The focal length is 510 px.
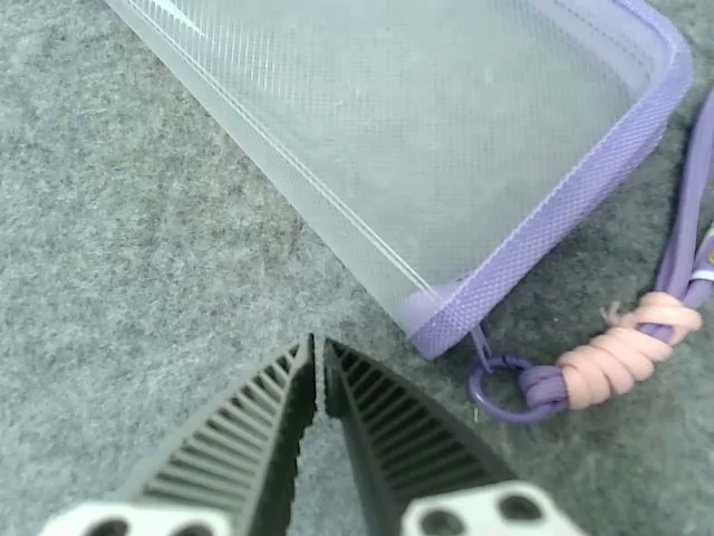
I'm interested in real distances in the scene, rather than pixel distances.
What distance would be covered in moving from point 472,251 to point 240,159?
90mm

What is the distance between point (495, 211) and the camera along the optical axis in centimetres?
17.8

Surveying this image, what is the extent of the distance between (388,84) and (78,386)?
154 mm

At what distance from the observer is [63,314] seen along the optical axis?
177 millimetres

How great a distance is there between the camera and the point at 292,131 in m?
0.19

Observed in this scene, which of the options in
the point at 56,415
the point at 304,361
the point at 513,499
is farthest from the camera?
the point at 56,415

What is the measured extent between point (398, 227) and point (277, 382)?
83 mm

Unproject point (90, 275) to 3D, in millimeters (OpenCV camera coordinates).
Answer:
(-91, 4, 180)

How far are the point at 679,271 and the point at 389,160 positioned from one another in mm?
102

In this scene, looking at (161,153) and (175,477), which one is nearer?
(175,477)

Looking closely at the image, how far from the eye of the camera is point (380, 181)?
0.18 metres

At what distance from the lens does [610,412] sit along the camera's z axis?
15.9cm

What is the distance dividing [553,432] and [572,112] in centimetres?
11.2

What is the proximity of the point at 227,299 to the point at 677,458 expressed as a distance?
0.505ft

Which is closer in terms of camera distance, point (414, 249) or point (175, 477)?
point (175, 477)

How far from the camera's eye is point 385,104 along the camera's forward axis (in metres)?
0.19

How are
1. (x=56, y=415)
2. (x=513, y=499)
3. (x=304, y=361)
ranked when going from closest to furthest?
1. (x=513, y=499)
2. (x=304, y=361)
3. (x=56, y=415)

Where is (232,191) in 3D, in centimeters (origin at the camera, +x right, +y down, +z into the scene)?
(-4.2, -2.6, 18.6)

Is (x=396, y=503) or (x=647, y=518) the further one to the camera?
(x=647, y=518)

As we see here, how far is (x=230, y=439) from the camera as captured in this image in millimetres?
90

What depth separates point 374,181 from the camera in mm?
183

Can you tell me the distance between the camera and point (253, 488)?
80 millimetres

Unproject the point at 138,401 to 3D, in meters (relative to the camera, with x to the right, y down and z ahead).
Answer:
(-0.071, 0.047, 0.173)
